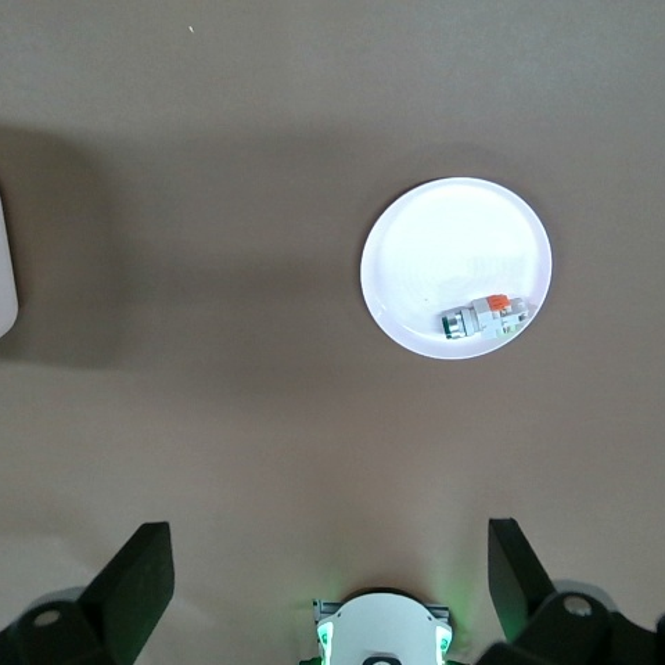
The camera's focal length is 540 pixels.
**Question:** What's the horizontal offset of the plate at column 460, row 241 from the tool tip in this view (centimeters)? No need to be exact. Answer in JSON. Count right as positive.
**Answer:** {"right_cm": 11}

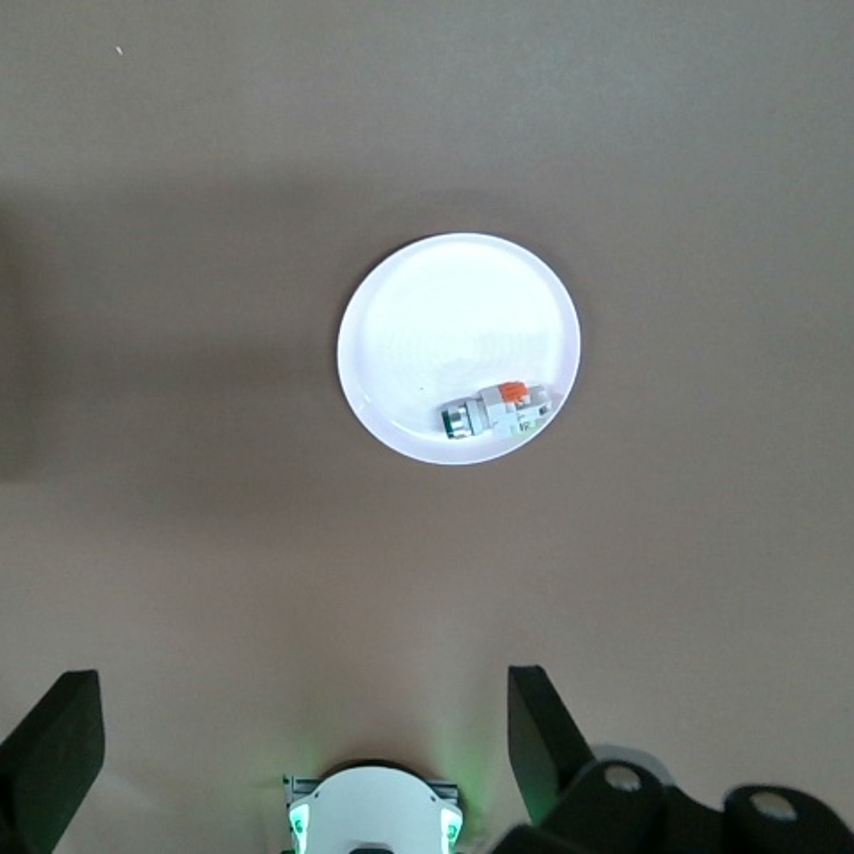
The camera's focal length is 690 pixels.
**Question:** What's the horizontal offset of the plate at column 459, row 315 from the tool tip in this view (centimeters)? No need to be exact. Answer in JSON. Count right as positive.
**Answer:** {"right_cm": 10}

